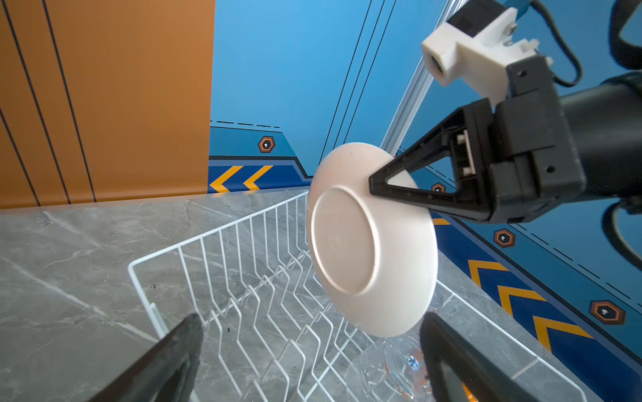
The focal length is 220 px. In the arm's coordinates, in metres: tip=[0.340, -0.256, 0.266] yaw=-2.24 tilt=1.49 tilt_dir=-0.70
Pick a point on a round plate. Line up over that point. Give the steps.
Round plate: pixel (371, 243)
Where the gripper would land: below the image
Offset right in the image ≈ 0.061 m
Offset up in the image ≈ 0.089 m
Image right, in the arm's axes = (cos(yaw), sin(yaw)) = (cos(-2.24), sin(-2.24)) = (-0.620, -0.784)
Image up, in the arm's axes = (-sin(yaw), cos(yaw)) = (0.784, -0.620)
Move = offset right · image right + offset up · image up = 0.061 · (-0.620, -0.784) + 0.089 · (0.784, -0.620) = (0.032, -0.103) m
Target = tip + move = (0.340, -0.256) + (0.032, -0.103) = (0.372, -0.359) m
Distance to move = √(0.032² + (-0.103)²) = 0.108 m
Lined up before the move (within 0.02 m)? 0.108 ≥ 0.02, so no
